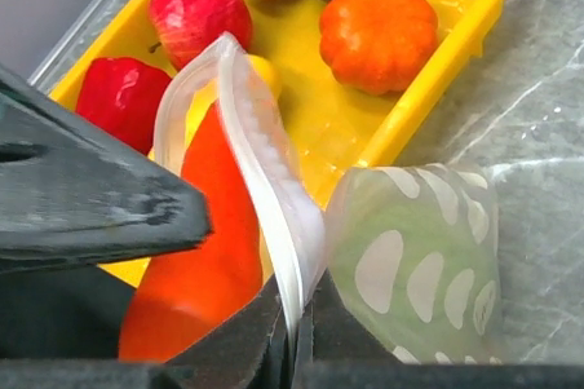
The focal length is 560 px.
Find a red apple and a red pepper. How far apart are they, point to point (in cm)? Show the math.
Red apple: at (199, 12), depth: about 39.7 cm
Red pepper: at (123, 87), depth: about 39.4 cm
Gap across the image: about 7.5 cm
Depth gap = 39.7 - 39.4 = 0.3 cm
Total distance = sqrt(gap across the image^2 + depth gap^2) = sqrt(7.5^2 + 0.3^2) = 7.5 cm
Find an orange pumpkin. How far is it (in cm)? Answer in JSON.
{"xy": [377, 21], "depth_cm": 36.7}
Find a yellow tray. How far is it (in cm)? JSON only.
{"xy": [350, 128], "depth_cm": 41.3}
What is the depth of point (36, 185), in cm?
10.6
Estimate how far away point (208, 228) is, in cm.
11.0
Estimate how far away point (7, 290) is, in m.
0.188
